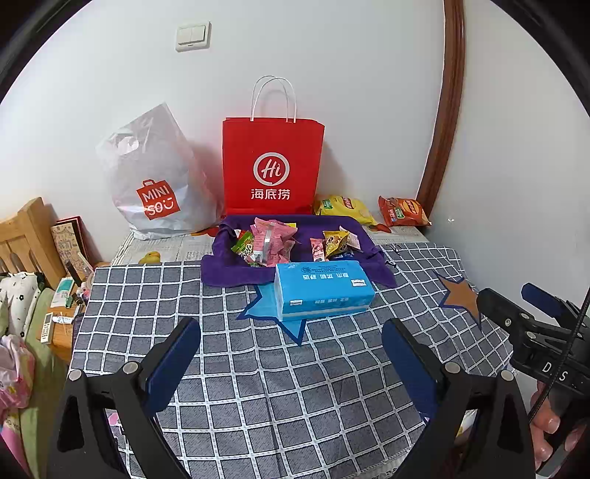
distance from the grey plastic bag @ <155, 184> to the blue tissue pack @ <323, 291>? 0.415 m.
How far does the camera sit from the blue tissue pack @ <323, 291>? 0.349 m.
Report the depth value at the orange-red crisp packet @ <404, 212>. 0.686 m.
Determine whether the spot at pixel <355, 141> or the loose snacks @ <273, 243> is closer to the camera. The loose snacks @ <273, 243>.
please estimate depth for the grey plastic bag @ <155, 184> 0.419 m.
